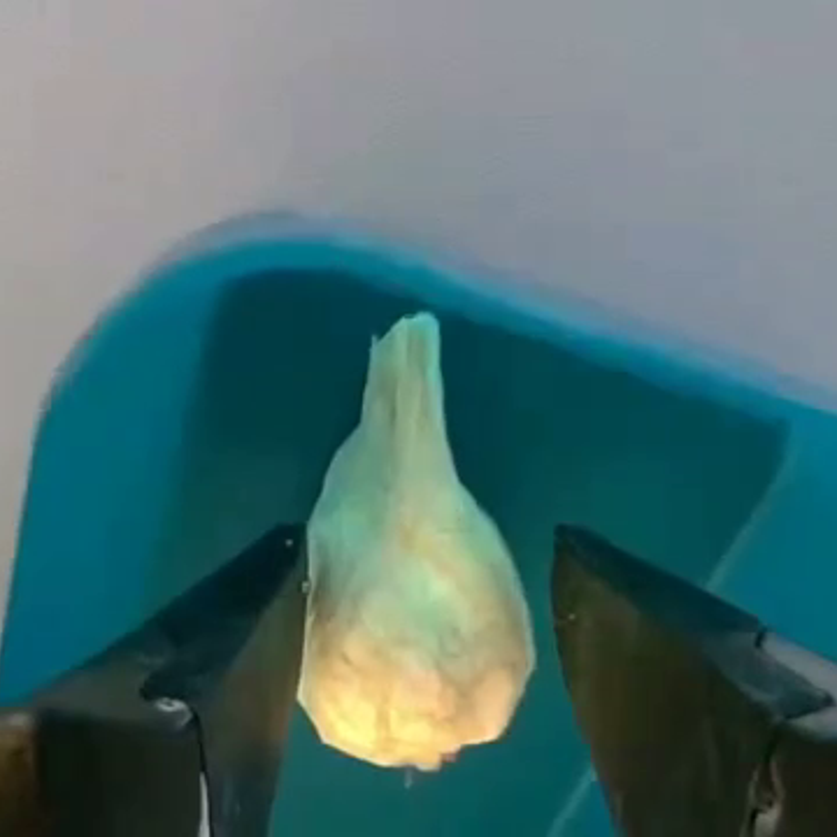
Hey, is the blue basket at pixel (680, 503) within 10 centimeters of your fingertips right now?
Yes.
